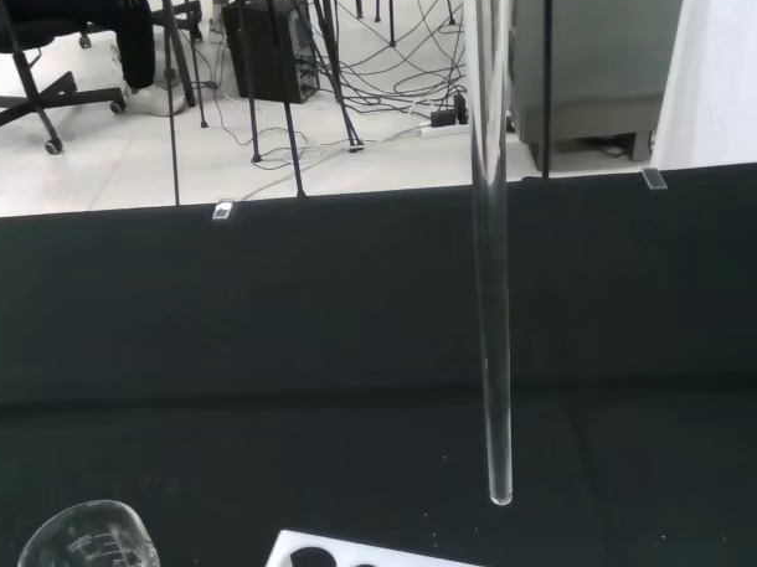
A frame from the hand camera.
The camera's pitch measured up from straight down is 54°.
